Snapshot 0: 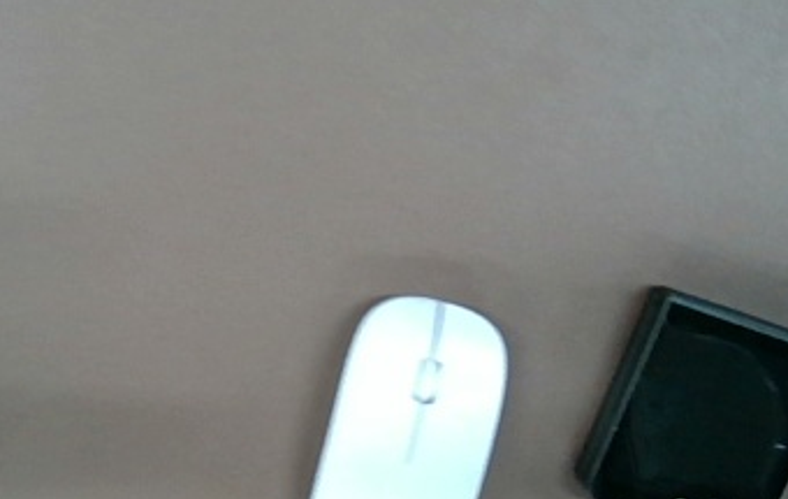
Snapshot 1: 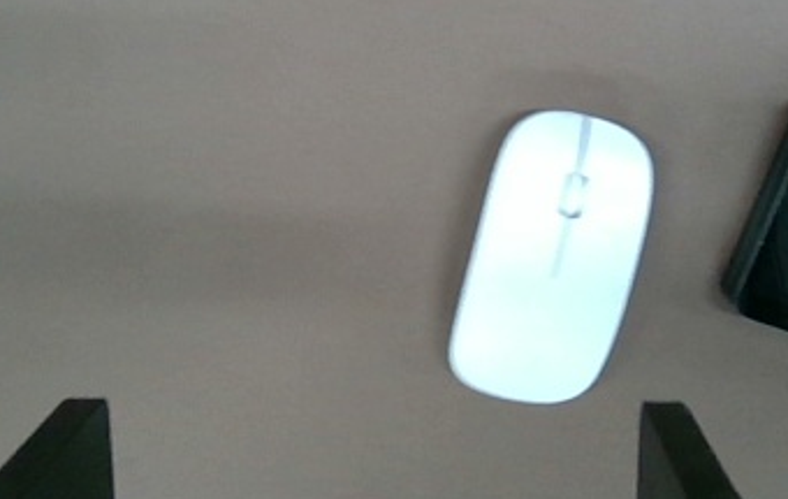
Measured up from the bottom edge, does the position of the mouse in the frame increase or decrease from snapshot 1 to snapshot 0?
Decrease.
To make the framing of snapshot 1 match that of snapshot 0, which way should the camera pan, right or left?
Right.
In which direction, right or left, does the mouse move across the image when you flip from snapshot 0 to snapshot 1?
Right.
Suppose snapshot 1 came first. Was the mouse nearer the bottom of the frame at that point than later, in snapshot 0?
No.
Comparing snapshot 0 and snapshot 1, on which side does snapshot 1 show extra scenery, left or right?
Left.
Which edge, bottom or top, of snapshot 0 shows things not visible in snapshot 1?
Top.
